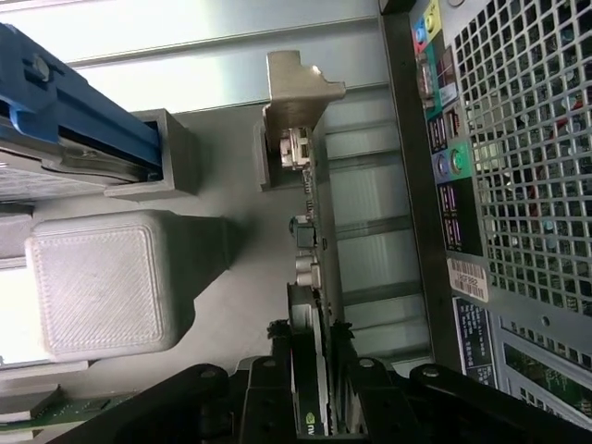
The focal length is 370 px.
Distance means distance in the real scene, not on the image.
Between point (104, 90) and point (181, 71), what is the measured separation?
0.152 feet

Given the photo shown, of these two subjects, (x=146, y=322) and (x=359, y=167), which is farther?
(x=359, y=167)

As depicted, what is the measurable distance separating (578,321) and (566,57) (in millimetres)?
81

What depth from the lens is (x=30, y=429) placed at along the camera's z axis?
187mm

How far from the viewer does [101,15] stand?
0.210 meters

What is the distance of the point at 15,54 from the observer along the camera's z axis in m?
0.078

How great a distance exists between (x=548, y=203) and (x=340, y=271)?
0.387 ft

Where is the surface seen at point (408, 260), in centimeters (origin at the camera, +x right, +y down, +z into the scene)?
(6.8, 2.0, 21.7)

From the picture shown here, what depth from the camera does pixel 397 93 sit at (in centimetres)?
20.0

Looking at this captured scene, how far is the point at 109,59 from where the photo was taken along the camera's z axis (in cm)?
21.0

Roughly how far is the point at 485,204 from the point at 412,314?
8.8cm

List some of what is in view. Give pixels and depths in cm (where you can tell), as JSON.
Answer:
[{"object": "gpu", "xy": [314, 214]}, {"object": "grey holder post", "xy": [179, 157], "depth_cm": 18.1}]

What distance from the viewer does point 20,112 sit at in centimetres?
8.0

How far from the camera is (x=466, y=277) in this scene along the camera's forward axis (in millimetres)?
183

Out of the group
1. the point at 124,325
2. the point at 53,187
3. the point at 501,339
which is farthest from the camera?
the point at 501,339

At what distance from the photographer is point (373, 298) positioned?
21.9 cm

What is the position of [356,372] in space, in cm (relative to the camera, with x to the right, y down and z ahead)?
(1.7, 4.1, 10.2)

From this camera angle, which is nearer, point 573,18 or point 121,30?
point 573,18
